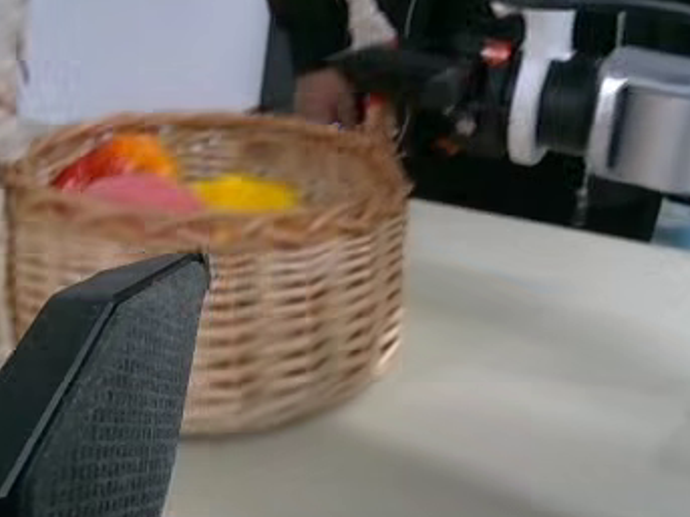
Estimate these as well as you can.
Which of these is closer to the viewer: the point at (238, 405) or the point at (129, 274)?
the point at (129, 274)
What's the depth of the point at (15, 147) in this frame?
34.9 centimeters
Given the point at (69, 469) and the point at (638, 441), return the one farther from the camera.
the point at (638, 441)
Distance of the point at (664, 463) from camera < 60 centimeters? (yes/no)
yes
Range to the point at (351, 294)?
36.4 centimeters
Roughly how far is the point at (69, 469) from the point at (638, 441) in the actual scene?
36.4 centimeters
What's the length of the vector from the point at (664, 463) to the point at (15, 147)?
32.7 centimeters
How far apart, point to point, are the point at (238, 405) and the point at (129, 274)?
26.6 centimeters
